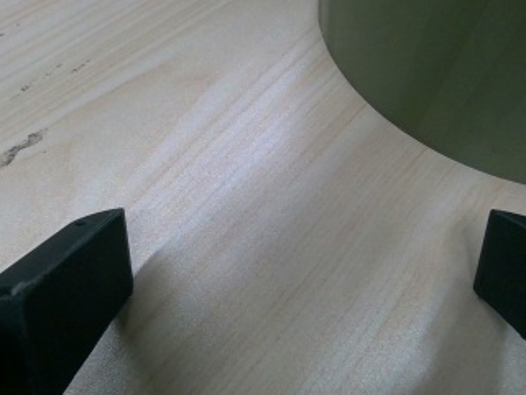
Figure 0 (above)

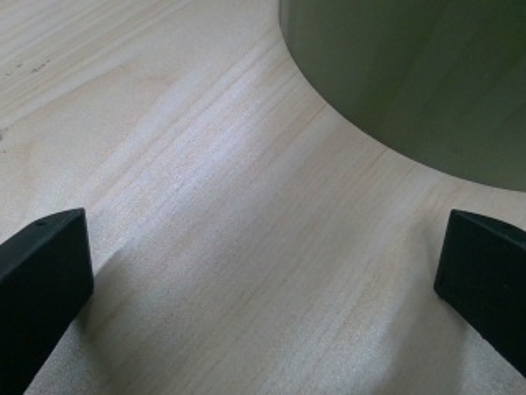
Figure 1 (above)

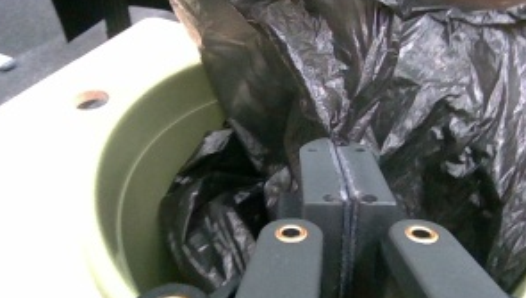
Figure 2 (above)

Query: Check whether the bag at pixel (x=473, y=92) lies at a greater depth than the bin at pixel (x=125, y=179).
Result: Nope
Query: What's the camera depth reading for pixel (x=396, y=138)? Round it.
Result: 16 cm
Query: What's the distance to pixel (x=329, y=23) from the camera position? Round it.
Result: 17 cm
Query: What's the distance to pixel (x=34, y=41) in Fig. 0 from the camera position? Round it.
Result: 14 cm
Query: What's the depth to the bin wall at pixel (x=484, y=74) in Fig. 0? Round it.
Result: 8 cm
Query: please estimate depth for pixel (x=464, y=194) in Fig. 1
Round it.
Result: 11 cm
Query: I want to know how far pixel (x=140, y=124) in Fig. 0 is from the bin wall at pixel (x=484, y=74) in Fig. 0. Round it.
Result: 10 cm
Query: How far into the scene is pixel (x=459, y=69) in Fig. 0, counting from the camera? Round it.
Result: 9 cm
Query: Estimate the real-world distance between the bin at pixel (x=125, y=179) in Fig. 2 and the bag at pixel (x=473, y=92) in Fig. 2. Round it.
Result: 18 cm
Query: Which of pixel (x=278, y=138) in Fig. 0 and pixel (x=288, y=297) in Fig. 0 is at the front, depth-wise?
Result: Pixel (x=288, y=297) in Fig. 0
